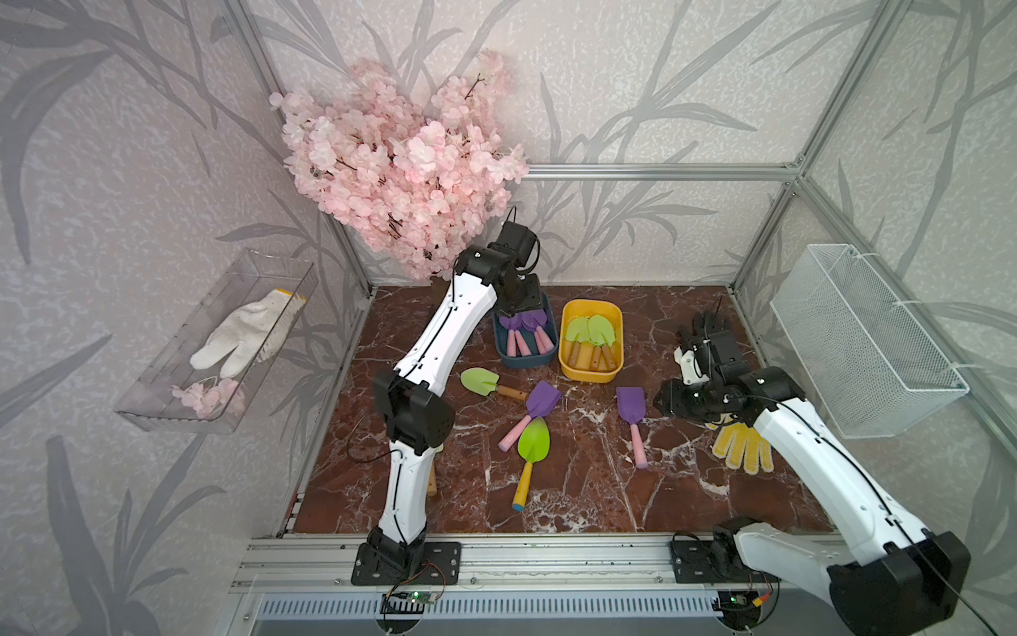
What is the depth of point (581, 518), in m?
0.806
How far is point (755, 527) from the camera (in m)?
0.643
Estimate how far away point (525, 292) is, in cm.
73.8
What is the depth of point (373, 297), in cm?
122.0
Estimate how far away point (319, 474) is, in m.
0.866
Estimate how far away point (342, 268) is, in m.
1.140
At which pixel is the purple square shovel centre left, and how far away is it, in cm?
(514, 325), 111.4 cm
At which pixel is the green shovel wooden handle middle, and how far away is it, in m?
(593, 324), 1.118 m
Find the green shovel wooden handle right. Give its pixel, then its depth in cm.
(606, 327), 111.2 cm
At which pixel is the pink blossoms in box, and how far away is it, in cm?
(228, 398), 56.9 cm
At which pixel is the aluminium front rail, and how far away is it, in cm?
(262, 565), 76.4 cm
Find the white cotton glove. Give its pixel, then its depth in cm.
(256, 328), 71.1 cm
